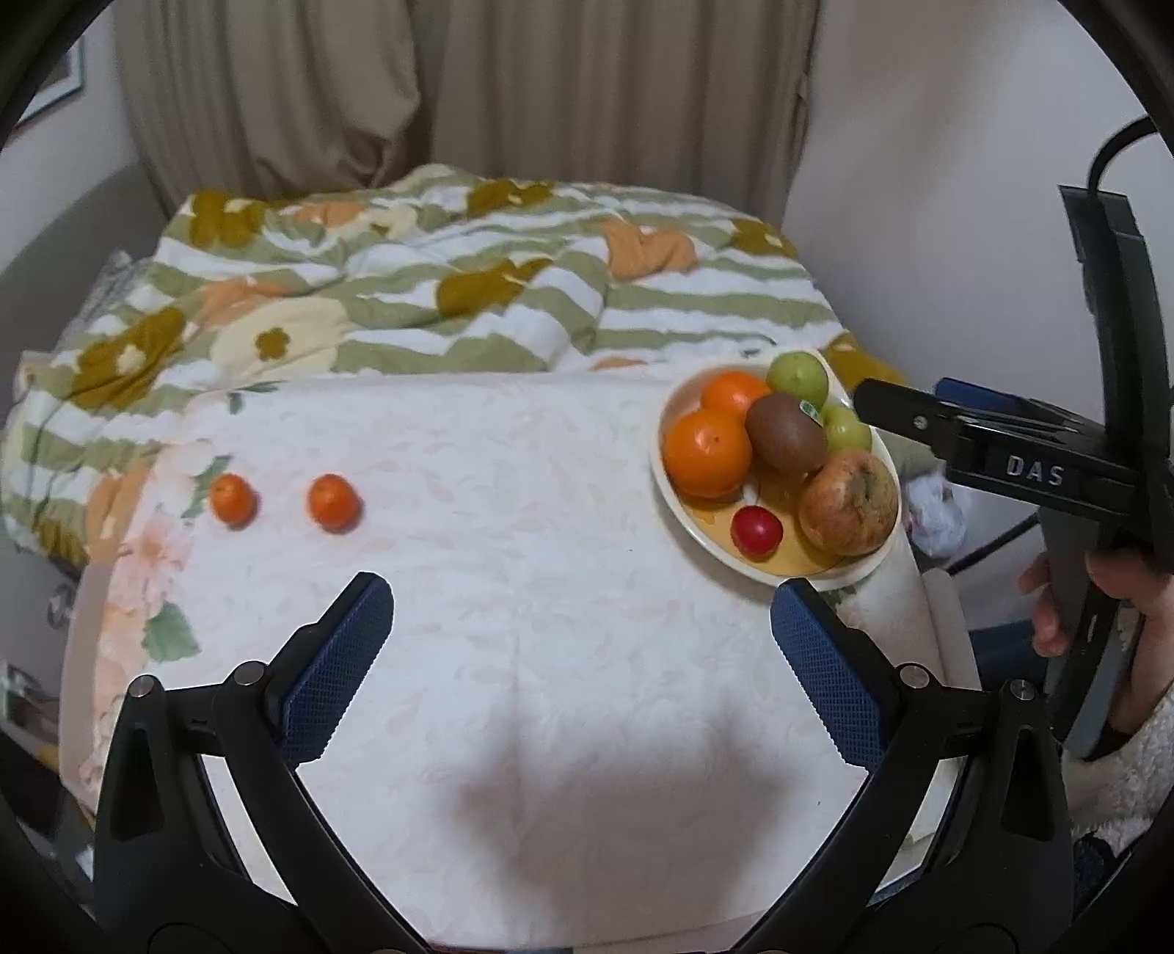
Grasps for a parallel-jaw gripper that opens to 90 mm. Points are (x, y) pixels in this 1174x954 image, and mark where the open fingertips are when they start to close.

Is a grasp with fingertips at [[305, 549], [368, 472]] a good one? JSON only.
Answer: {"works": true}

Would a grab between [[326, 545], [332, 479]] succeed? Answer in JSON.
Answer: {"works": true}

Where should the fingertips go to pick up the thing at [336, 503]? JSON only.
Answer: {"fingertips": [[307, 534], [368, 486]]}

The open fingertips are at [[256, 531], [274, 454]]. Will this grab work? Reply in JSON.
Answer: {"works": false, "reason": "slips"}

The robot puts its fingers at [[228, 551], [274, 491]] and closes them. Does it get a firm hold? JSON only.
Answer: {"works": false, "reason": "slips"}

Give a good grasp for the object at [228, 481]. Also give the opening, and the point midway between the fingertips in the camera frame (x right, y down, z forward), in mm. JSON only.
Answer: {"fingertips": [[214, 534], [261, 478]], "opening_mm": 60, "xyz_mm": [-263, 44, 266]}

